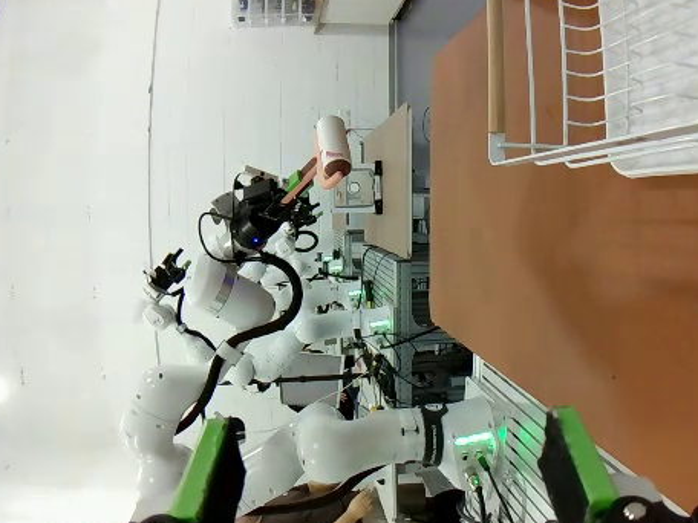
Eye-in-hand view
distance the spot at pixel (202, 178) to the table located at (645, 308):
3.7 m
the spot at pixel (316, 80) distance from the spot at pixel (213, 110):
0.8 m
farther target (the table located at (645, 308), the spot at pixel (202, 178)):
the spot at pixel (202, 178)
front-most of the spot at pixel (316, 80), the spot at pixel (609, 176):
the spot at pixel (609, 176)
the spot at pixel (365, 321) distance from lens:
2.9 m
